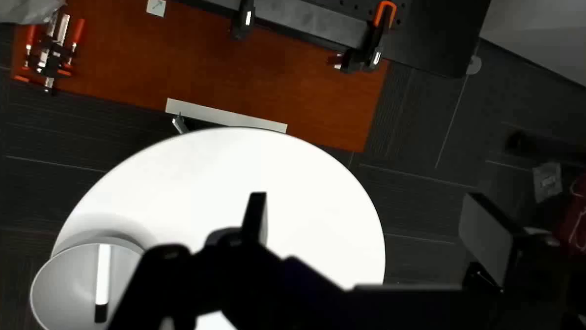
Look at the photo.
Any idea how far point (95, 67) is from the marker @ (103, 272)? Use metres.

approx 0.787 m

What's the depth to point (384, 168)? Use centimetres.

Roughly 157.3 cm.

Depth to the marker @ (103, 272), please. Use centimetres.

Approximately 58.8 cm.

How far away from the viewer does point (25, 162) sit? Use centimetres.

I'd say 115.9 cm.

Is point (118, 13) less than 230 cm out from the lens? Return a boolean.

True

